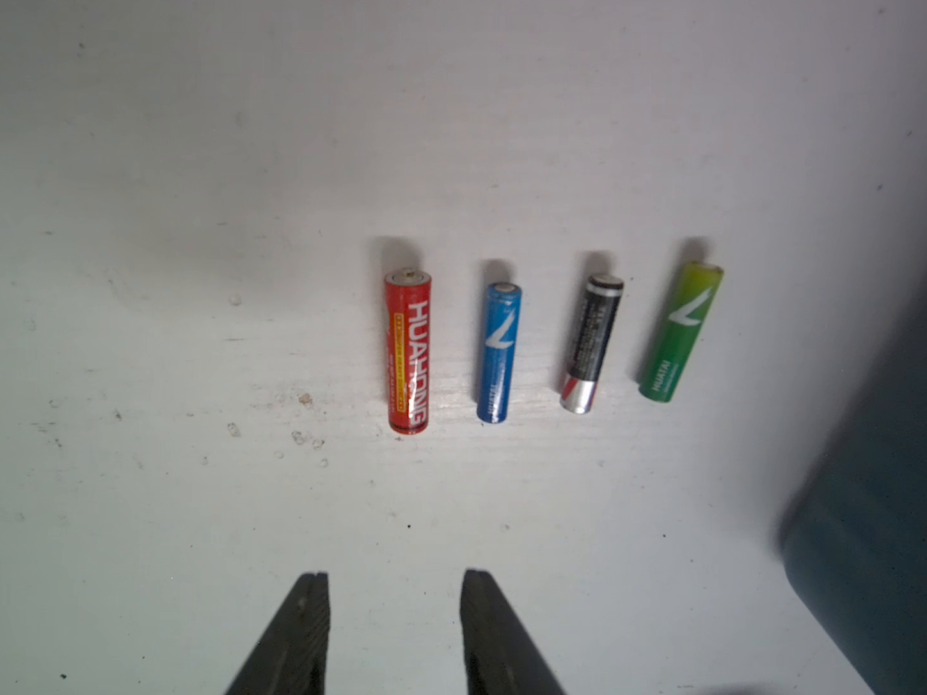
After a 22 mm push forward along its pointing axis, is the end effector still shy of the blue battery located at (501, 294)?
A: Yes
B: No
A
How far in front of the tool tip does the slim red battery located at (407, 283) sit along the tool axis, ignoring sideways offset?
A: 101 mm
B: 51 mm
C: 13 mm
D: 25 mm
B
Is the blue battery located at (501, 294) left or right of the robot hand?
A: right
B: left
A
